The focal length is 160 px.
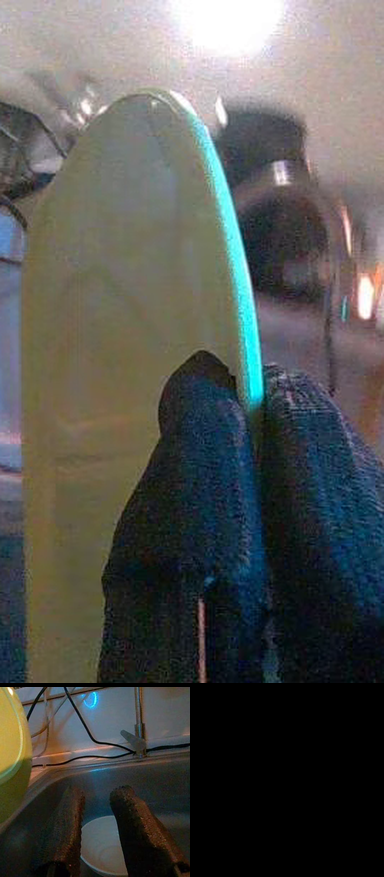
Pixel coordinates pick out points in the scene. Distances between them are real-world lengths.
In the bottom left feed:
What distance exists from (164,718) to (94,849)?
15.37 inches

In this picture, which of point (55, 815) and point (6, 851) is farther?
point (6, 851)

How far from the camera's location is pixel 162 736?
1.525 feet

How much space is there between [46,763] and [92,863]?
0.33m

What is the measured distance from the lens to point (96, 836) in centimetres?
35.3

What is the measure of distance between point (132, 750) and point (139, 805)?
411 mm

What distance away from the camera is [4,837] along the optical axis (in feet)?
0.65

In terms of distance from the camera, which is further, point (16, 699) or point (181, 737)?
point (181, 737)

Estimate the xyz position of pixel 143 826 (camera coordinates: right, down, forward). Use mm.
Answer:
(20, 18, 66)

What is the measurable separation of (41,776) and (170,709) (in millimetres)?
391

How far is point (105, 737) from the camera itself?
1.564 ft

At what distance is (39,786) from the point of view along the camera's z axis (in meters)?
0.35

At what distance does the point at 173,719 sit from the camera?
44.3 cm

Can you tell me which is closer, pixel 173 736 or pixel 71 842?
pixel 71 842

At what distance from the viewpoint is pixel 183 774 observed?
1.285 ft

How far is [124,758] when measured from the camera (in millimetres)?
456

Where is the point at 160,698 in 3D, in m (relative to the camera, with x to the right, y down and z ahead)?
(0.175, -0.222, 0.424)

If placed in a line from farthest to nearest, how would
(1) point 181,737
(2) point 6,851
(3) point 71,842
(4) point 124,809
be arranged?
1. (1) point 181,737
2. (2) point 6,851
3. (4) point 124,809
4. (3) point 71,842

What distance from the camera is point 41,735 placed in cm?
48.9

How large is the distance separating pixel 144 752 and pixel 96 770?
5.51 inches

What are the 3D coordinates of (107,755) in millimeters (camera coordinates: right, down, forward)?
(36, -81, 478)

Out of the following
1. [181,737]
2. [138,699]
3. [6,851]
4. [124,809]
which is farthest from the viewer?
[181,737]

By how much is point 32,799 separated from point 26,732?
12.5cm
